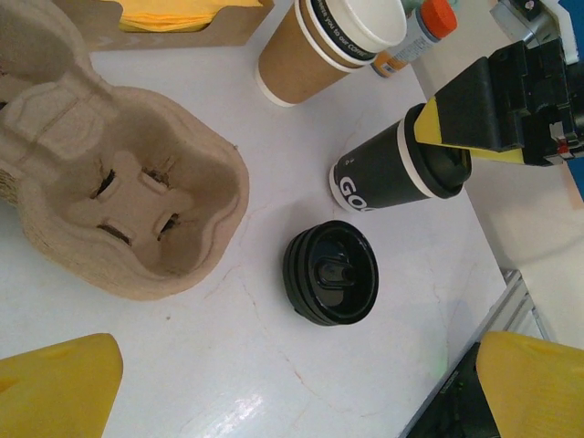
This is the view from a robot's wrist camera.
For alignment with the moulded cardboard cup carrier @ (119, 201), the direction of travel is left.
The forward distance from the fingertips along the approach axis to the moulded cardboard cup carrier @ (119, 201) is 132 millimeters.
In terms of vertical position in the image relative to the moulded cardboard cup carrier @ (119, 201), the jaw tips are further down.
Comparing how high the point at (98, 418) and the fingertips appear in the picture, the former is lower.
